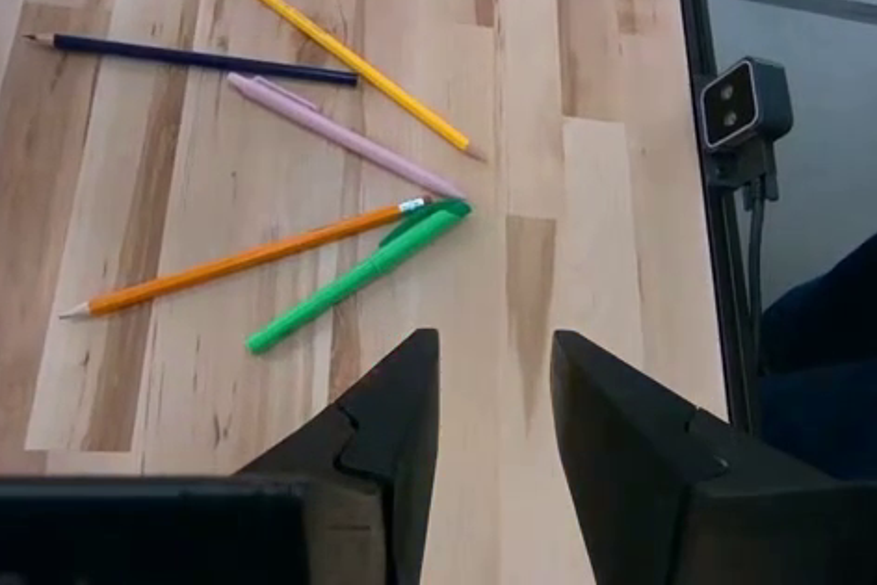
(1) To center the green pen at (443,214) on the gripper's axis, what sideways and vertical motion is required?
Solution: Aligning the claw with the green pen at (443,214) in gripper coordinates takes 15 mm to the left and 37 mm down.
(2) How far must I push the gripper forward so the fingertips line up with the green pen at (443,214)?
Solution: 227 mm more.
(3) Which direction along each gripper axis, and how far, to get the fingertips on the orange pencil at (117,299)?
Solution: The TCP reaches the orange pencil at (117,299) after a tool-frame translation of 173 mm to the left, 64 mm down and 170 mm forward.
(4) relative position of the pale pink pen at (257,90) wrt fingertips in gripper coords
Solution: About 119 mm to the left, 28 mm up and 251 mm forward.
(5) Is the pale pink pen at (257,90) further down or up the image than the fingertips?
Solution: The pale pink pen at (257,90) is further up in the image.
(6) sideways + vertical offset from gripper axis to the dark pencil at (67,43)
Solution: Adjust 216 mm to the left and 53 mm up.
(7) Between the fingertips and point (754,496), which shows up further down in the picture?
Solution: Point (754,496) is further down in the picture.
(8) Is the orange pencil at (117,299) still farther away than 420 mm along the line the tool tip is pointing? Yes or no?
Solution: No
